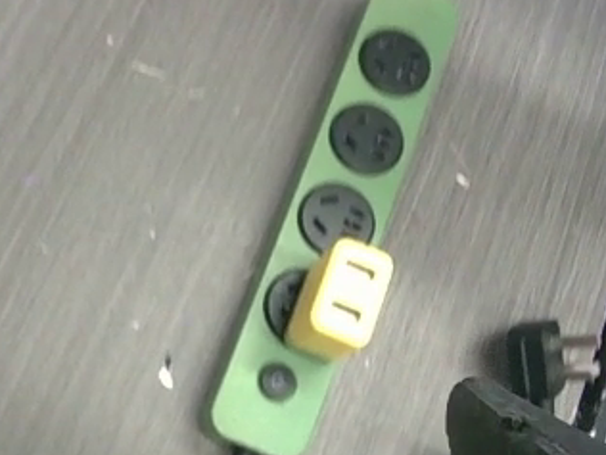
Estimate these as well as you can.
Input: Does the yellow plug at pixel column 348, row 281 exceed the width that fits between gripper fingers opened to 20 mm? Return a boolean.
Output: true
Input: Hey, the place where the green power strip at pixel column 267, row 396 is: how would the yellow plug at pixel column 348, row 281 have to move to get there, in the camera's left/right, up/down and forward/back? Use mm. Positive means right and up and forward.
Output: [-29, -49, 31]
